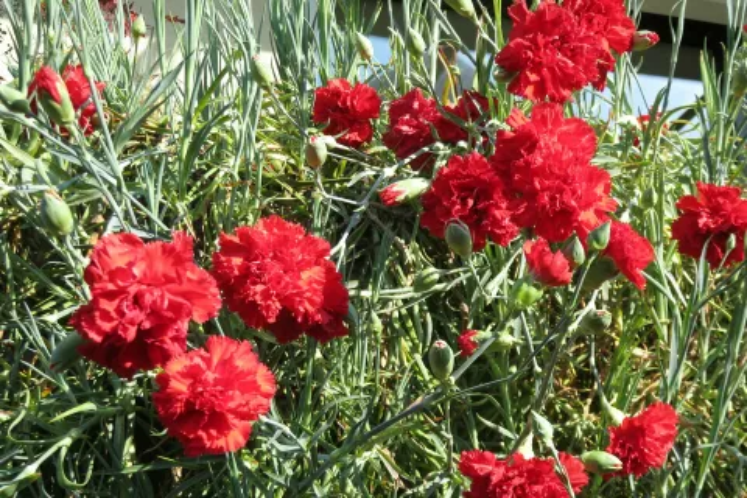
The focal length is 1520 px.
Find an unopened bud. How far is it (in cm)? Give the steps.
Location: (403, 190)
Endpoints: (382, 198), (430, 182)
Apparent span = √((430 - 382)² + (198 - 182)²) = 51 px
True span ≈ 2.6 cm
Depth = focal length · true span / apparent span = 1520 · 2.6 / 51 = 77.5 cm
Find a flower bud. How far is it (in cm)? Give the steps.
Location: (53, 95)
Endpoints: (39, 69), (69, 125)
Apparent span = √((69 - 39)² + (125 - 69)²) = 64 px
True span ≈ 2.8 cm
Depth = focal length · true span / apparent span = 1520 · 2.8 / 64 = 66.5 cm
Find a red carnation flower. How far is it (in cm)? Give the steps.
Location: (142, 302)
Endpoints: (94, 360), (192, 241)
Apparent span = √((192 - 94)² + (360 - 241)²) = 154 px
True span ≈ 6.4 cm
Depth = focal length · true span / apparent span = 1520 · 6.4 / 154 = 63.2 cm
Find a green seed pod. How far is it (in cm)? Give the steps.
Location: (56, 213)
Endpoints: (47, 192), (66, 234)
Apparent span = √((66 - 47)² + (234 - 192)²) = 46 px
True span ≈ 2.0 cm
Depth = focal length · true span / apparent span = 1520 · 2.0 / 46 = 66.1 cm
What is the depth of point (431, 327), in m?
0.793
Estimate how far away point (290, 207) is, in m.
0.841
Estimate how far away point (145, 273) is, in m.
0.635
